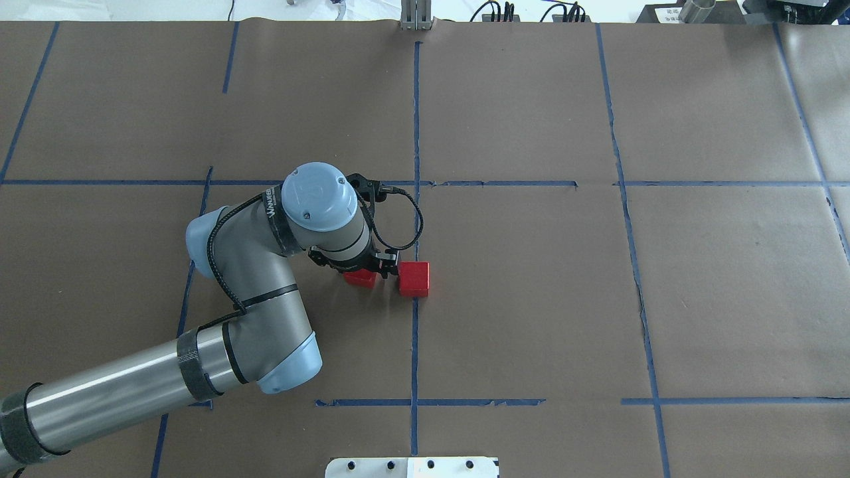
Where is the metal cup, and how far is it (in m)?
(693, 11), 1.075 m
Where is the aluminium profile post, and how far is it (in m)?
(416, 15), 0.992 m
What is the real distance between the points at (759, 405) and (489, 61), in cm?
80.9
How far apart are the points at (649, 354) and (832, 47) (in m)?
0.842
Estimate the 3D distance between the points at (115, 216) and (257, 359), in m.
0.553
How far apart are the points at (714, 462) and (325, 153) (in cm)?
86.1
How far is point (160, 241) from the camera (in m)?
0.852
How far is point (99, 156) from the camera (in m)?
0.910
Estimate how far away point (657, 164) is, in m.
0.917
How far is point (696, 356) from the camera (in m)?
0.789
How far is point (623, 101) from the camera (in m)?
0.973
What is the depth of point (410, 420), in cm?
74.7
